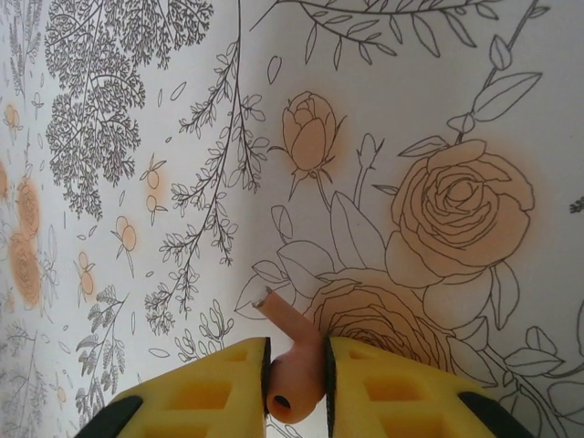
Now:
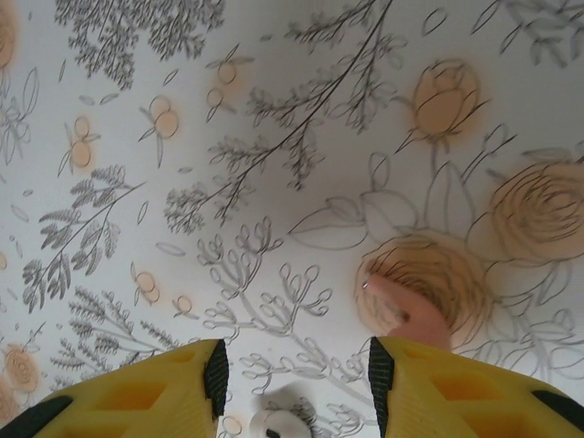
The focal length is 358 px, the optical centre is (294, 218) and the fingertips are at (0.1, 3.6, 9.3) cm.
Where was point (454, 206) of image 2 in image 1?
[360, 236]
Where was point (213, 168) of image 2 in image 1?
[166, 265]
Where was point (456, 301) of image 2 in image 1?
[408, 346]
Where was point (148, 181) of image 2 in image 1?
[130, 292]
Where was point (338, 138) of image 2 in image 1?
[242, 203]
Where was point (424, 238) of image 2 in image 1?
[347, 281]
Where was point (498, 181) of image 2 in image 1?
[389, 193]
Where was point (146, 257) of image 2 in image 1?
[145, 365]
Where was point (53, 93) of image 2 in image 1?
[63, 239]
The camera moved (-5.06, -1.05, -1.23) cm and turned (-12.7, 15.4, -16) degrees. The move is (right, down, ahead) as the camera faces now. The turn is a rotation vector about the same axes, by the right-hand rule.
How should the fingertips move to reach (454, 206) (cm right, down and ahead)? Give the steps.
In image 1: (360, 236)
Lens distortion: small
Corrected for the turn = (360, 236) rotated by (12.7, -15.4, 16) degrees = (268, 161)
Disparity in x = 268 - 454 = -186 px
Pixels from centre = 268 - 294 = -26 px
Depth = (focal length * move right - pixels from centre * move ahead) / disparity = (358 * (-5.06) - (-26) * (-1.23)) / (-186) = (-1811.48 - 31.98) / (-186) = -1843.46 / (-186) = 9.9 cm
Right of the camera = (x - centre x) * depth / focal length = (454 - 294) * 9.9 / 358 = 4.4 cm
Down from the camera = (y - centre y) * depth / focal length = (206 - 218) * 9.9 / 358 = -0.3 cm
Offset = (right, down, depth) - fingertips = (4.4, -0.3, 9.9) - (0.1, 3.6, 9.3) = (4.3, -3.9, 0.6) cm
Between the fingers? no
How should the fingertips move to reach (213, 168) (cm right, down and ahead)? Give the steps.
In image 1: (166, 265)
Lens distortion: small
Corrected for the turn = (166, 265) rotated by (12.7, -15.4, 16) degrees = (44, 129)
Disparity in x = 44 - 213 = -169 px
Pixels from centre = 44 - 294 = -250 px
Depth = (focal length * move right - pixels from centre * move ahead) / disparity = (358 * (-5.06) - (-250) * (-1.23)) / (-169) = (-1811.48 - 307.5) / (-169) = -2118.98 / (-169) = 12.5 cm
Right of the camera = (x - centre x) * depth / focal length = (213 - 294) * 12.5 / 358 = -2.8 cm
Down from the camera = (y - centre y) * depth / focal length = (168 - 218) * 12.5 / 358 = -1.7 cm
Offset = (right, down, depth) - fingertips = (-2.8, -1.7, 12.5) - (0.1, 3.6, 9.3) = (-2.9, -5.3, 3.2) cm
Between the fingers? no
